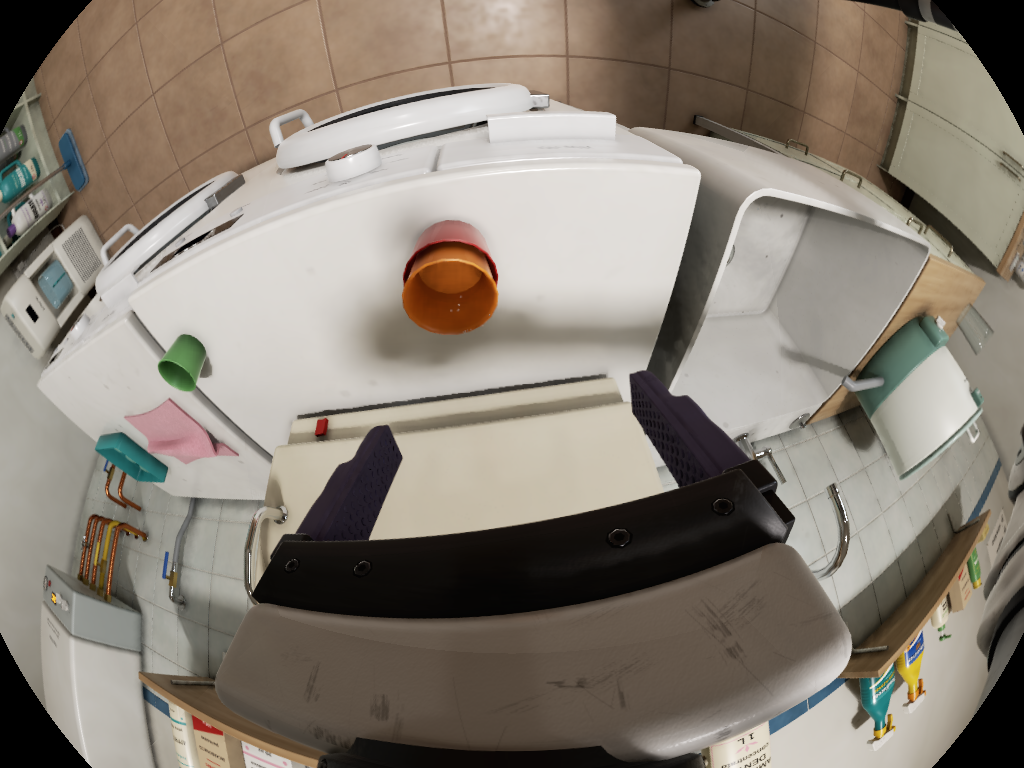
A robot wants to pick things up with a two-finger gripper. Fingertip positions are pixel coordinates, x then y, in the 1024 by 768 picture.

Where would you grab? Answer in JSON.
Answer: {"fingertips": [[166, 326], [218, 366]]}

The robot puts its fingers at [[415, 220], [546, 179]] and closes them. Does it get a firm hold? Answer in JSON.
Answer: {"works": false, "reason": "misses"}

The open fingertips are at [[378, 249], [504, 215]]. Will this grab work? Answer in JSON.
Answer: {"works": false, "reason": "slips"}

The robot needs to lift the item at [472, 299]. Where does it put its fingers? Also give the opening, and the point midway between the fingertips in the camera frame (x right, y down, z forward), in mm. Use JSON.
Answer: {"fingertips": [[395, 256], [504, 257]], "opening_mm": 86, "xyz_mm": [-48, -100, 251]}

